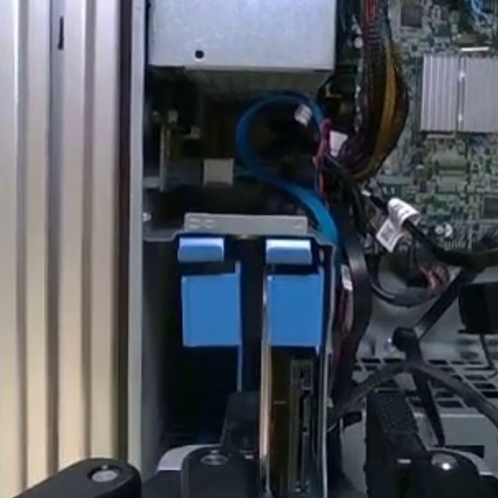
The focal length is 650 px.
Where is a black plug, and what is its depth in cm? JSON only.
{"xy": [479, 304], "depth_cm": 17.7}
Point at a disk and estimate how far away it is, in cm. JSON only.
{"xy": [295, 428], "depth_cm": 24.4}
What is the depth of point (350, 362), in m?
0.286
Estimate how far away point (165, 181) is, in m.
0.242
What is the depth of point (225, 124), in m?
0.298
